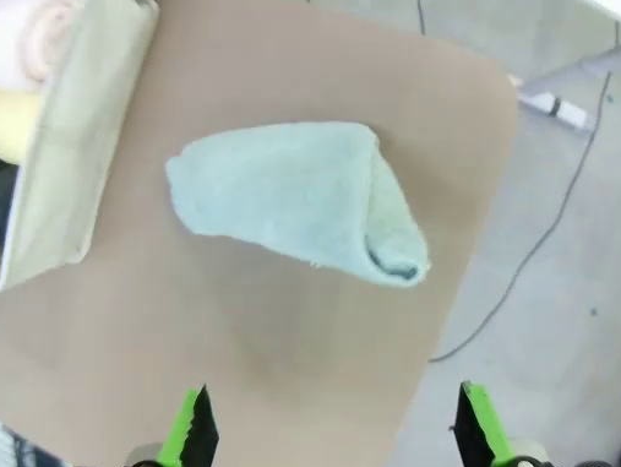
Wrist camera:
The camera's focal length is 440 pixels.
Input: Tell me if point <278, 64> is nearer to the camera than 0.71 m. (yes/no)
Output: yes
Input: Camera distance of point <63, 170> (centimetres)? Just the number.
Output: 33.6
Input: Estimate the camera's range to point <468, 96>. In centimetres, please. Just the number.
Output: 36.8
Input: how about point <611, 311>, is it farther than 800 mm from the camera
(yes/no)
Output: yes
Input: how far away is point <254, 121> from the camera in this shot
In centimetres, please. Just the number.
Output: 39.0
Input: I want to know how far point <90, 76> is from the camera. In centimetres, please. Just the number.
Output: 32.1
